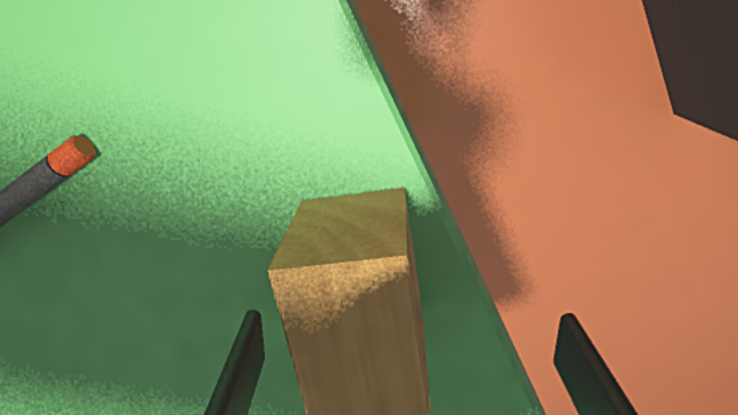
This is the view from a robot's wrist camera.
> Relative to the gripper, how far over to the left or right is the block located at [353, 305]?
left: 1.5 centimetres
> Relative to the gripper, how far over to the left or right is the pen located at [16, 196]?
left: 13.1 centimetres
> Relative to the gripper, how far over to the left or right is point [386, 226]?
left: 0.7 centimetres
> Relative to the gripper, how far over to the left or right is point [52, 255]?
left: 13.2 centimetres
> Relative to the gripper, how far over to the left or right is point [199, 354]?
left: 8.1 centimetres
